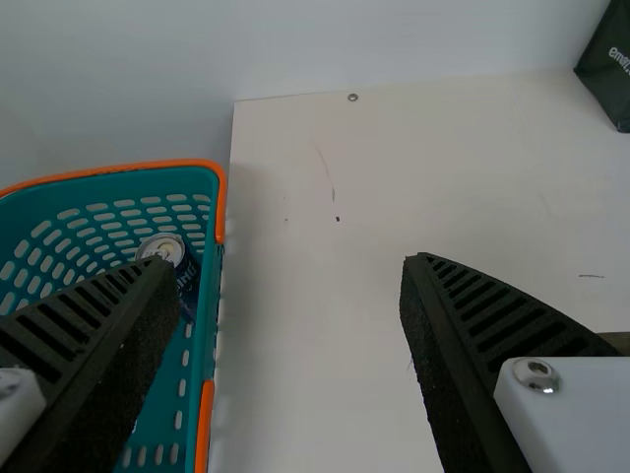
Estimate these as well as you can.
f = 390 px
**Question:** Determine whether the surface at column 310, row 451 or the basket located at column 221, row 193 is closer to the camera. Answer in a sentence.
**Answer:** The surface at column 310, row 451 is in front.

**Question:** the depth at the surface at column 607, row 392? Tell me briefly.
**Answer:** Around 0.063 m.

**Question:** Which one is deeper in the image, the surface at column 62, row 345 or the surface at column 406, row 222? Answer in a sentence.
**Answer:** The surface at column 406, row 222 is further.

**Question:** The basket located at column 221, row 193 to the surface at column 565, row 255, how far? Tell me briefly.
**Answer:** Straight line: 0.352 m.

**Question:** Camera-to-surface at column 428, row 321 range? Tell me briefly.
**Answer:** Approximately 0.091 m.

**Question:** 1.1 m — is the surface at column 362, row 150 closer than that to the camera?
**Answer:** Yes.

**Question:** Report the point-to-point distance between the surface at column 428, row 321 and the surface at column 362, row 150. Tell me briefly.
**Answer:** roughly 0.412 m

